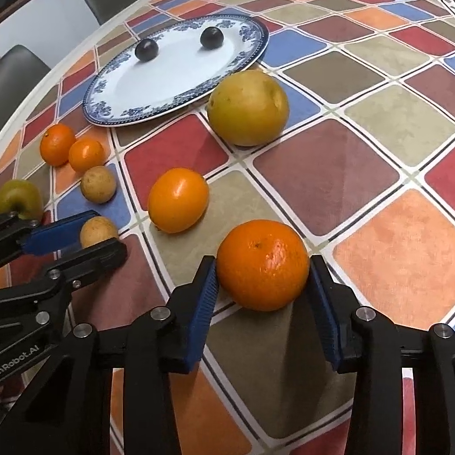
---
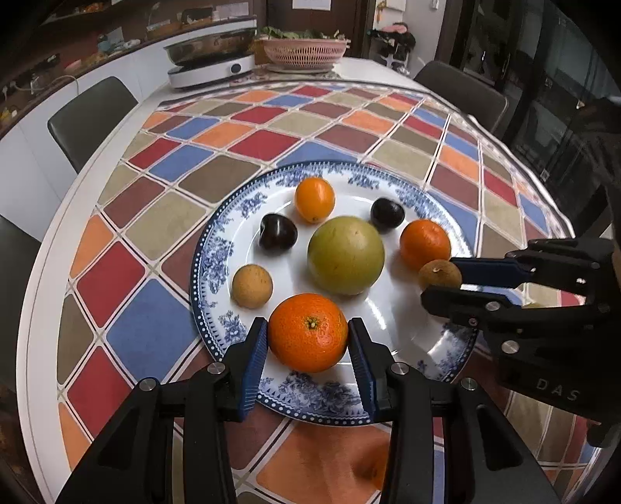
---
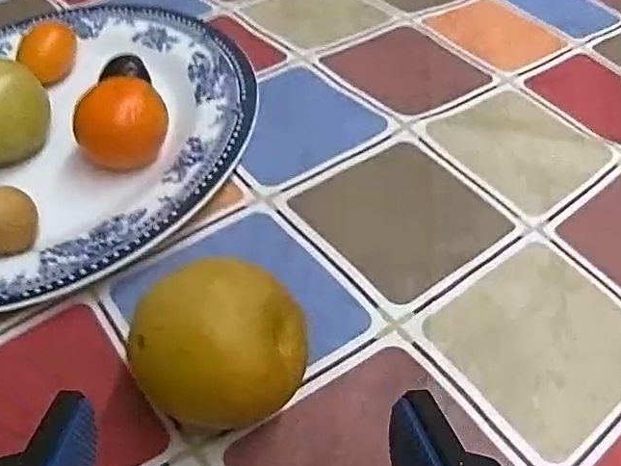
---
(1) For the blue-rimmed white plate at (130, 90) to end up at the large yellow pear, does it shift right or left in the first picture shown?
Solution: right
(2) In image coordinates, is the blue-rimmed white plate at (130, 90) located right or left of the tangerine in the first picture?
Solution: left
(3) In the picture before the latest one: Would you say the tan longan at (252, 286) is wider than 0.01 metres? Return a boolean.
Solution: true
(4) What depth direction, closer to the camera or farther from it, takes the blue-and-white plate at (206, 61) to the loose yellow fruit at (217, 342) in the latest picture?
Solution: closer
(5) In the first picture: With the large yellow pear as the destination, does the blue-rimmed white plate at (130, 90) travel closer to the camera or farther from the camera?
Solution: closer
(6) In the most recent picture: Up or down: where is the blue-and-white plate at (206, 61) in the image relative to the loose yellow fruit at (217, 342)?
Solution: up
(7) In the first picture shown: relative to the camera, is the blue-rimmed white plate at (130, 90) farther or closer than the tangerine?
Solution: farther
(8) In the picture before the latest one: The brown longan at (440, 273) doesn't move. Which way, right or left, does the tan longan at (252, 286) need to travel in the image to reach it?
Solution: right
